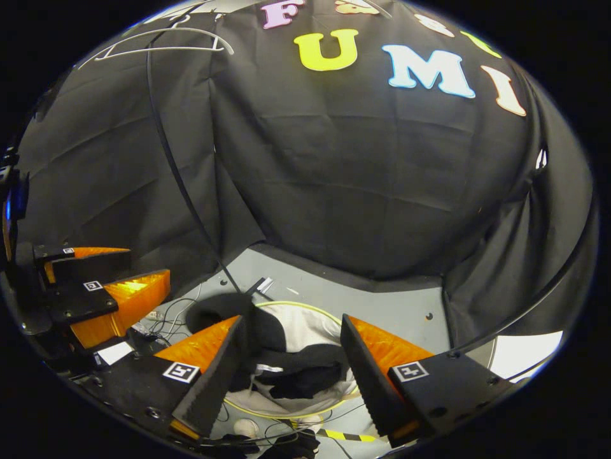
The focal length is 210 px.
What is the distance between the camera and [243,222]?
1037 mm

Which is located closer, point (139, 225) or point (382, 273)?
point (139, 225)

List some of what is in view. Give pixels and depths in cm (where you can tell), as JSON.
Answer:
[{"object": "grey floor", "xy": [394, 306], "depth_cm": 90.1}, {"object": "black garment", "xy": [298, 379]}, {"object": "hamper", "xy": [266, 412]}]

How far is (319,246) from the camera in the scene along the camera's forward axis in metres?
1.00

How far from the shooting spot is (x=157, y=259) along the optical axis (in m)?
0.73

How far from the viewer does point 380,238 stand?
0.86 metres

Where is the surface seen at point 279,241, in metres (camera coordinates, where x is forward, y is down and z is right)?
(1.082, 0.075, -0.141)

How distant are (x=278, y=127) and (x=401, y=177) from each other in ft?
1.74

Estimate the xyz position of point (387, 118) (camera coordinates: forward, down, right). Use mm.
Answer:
(590, -449, 301)

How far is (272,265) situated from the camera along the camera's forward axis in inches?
40.93

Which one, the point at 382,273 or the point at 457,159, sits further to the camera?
the point at 382,273

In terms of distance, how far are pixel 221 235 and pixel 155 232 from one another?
1.202 ft

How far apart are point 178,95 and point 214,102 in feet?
0.63

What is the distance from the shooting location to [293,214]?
94.1 centimetres

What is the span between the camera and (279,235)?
1055mm

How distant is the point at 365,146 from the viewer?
670 mm

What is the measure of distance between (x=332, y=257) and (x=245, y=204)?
1.787ft
